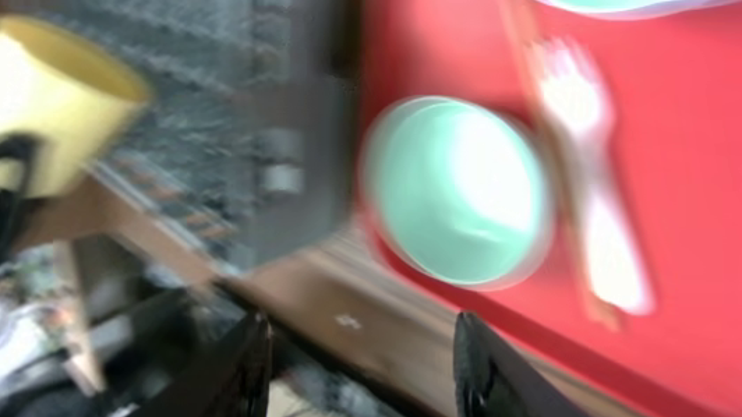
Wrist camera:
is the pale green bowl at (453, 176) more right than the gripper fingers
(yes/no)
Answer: Yes
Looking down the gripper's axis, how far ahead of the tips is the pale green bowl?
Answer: 22.2 centimeters
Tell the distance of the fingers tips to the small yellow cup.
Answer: 23.1 centimeters
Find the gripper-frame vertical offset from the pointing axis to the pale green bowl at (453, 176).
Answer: 7.1 centimeters down
